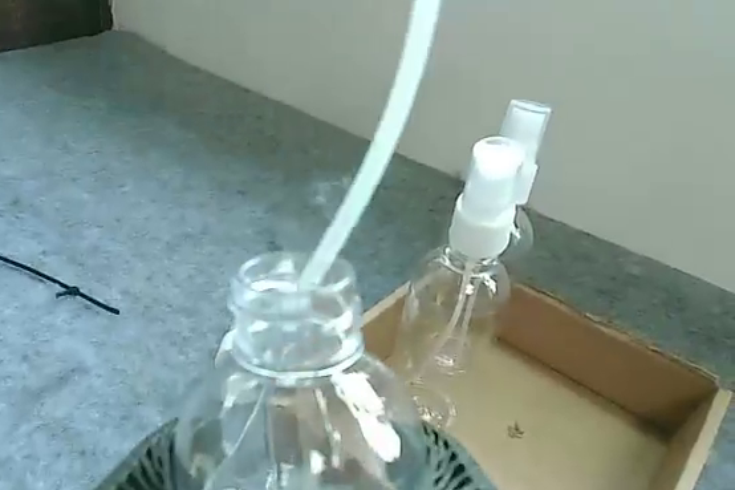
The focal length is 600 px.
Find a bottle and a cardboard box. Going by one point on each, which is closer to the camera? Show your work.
Bottle: pixel (300, 474), depth ≈ 9.7 cm
Cardboard box: pixel (589, 425), depth ≈ 30.9 cm
Compare the depths: 9.7 < 30.9
Closer to the camera: bottle
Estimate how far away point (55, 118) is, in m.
0.51
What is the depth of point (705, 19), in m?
0.36
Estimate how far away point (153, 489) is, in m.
0.10
